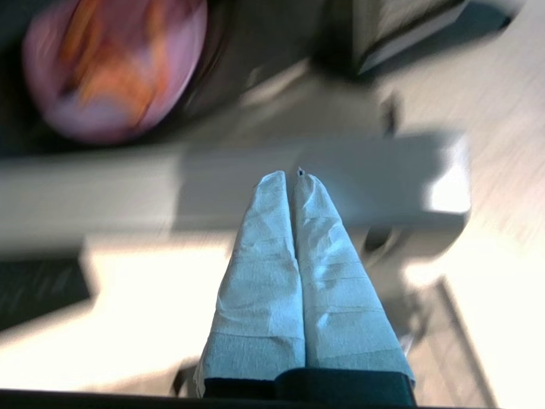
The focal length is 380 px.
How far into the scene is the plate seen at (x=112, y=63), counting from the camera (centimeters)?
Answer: 40.4 cm
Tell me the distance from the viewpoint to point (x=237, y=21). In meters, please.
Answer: 0.386 m
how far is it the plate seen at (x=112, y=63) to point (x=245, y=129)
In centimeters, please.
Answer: 16.0 cm
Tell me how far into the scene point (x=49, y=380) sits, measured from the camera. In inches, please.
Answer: 18.2 in
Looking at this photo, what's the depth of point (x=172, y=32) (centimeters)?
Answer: 39.5 cm
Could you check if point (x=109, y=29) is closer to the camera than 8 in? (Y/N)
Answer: N
